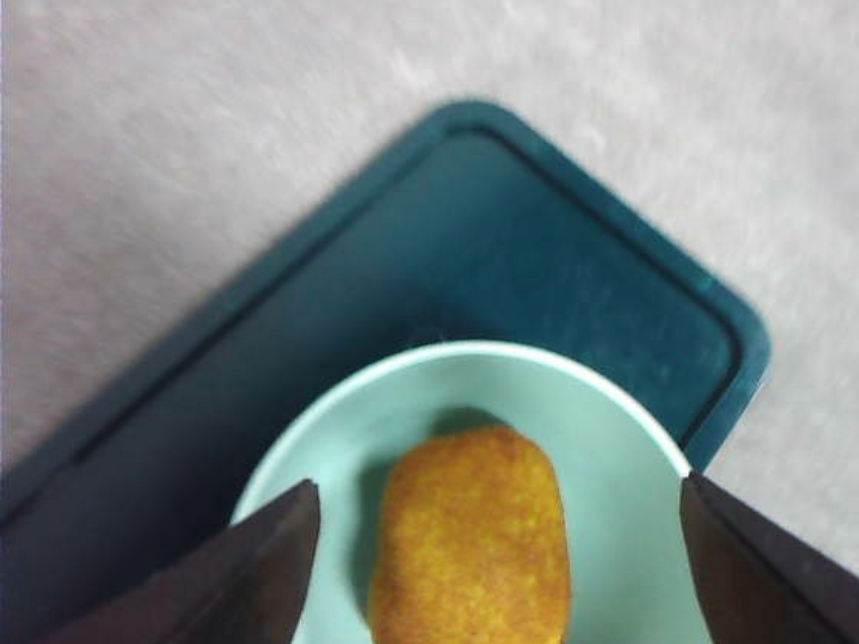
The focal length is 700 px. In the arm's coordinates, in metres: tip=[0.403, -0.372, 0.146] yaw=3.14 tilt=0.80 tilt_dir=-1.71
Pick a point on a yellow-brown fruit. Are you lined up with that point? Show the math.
Yellow-brown fruit: at (472, 560)
Going straight down, the gripper lands at: (473, 547)
Offset right in the image ≈ 0.000 m
Offset up in the image ≈ -0.003 m
Image right, in the arm's axes = (cos(yaw), sin(yaw)) = (cos(3.14), sin(3.14)) = (-1.000, 0.002)
Image up, in the arm's axes = (-sin(yaw), cos(yaw)) = (-0.002, -1.000)
Move = offset right * image right + offset up * image up = 0.000 * (-1.000, 0.002) + (-0.003) * (-0.002, -1.000) = (0.000, 0.003) m
Goal = tip + move = (0.403, -0.372) + (0.000, 0.003) = (0.403, -0.369) m
Length of the move = sqrt(0.000^2 + 0.003^2) = 0.003 m
Lined up (within 0.02 m)? 0.003 < 0.02, so yes
